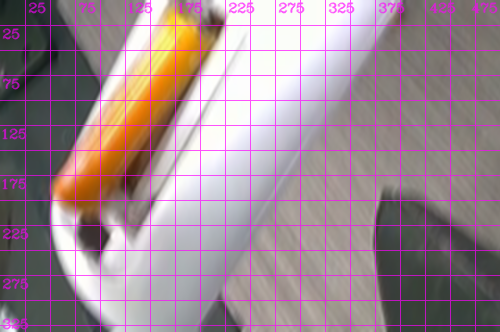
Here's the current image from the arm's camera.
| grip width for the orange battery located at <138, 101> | 0.5 inches. |
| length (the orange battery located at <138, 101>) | 1.7 inches. |
